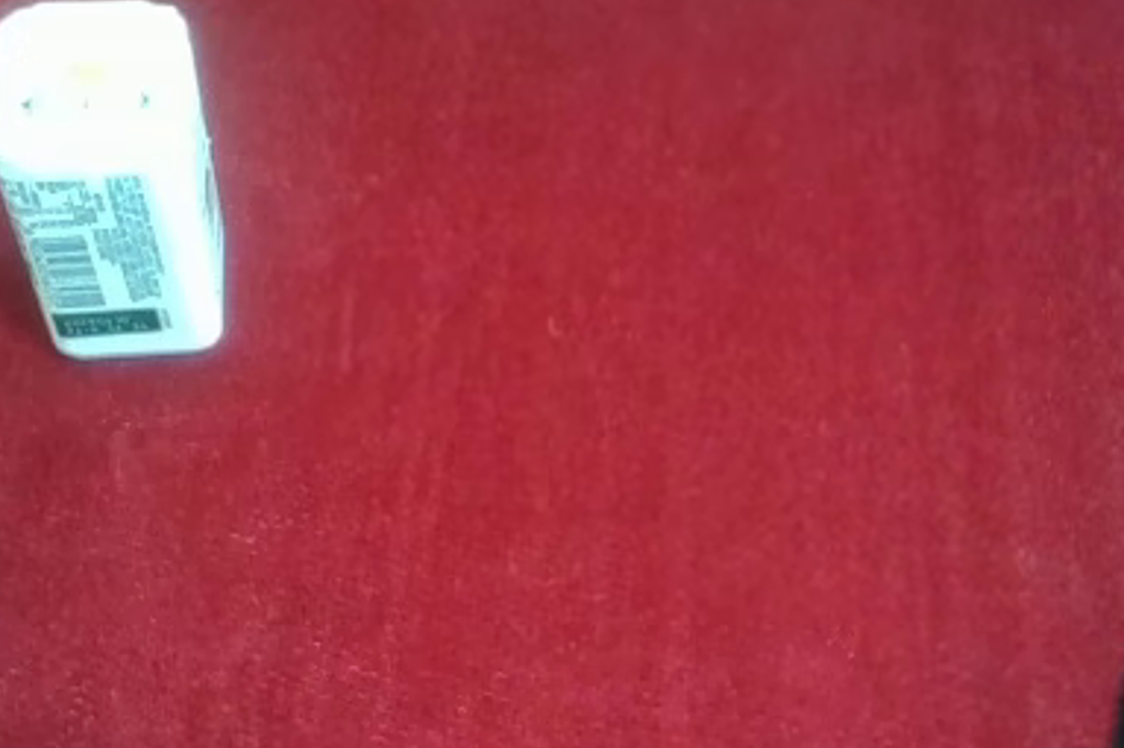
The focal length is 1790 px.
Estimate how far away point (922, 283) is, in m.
0.459
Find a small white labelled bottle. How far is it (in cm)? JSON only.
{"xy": [98, 148], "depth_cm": 38.3}
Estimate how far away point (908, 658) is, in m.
0.401
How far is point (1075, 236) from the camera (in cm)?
46.7
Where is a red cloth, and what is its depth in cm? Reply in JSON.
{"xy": [802, 127], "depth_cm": 48.8}
